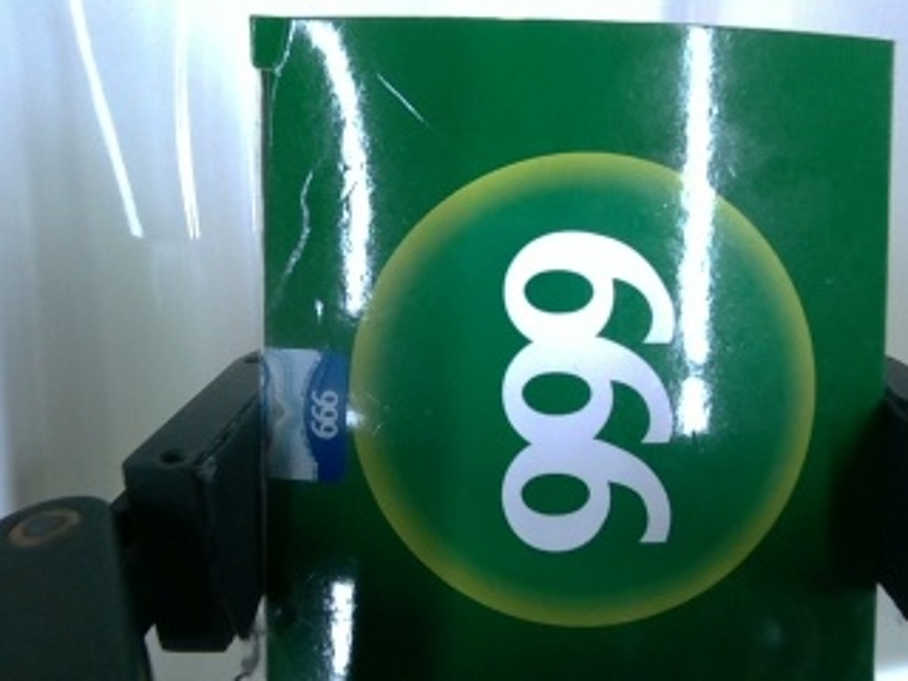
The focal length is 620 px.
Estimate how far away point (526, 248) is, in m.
0.075
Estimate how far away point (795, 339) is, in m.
0.078
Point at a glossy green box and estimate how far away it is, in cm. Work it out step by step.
Pixel: (577, 200)
Opposite edges: (268, 347), (881, 347)
Size in the image = 881 − 268 = 613 px
Physical size ≈ 7.7 cm
Distance from the camera = focal length × physical size / size in the image = 620 × 7.7 / 613 = 7.8 cm
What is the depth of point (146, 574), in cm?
6.8
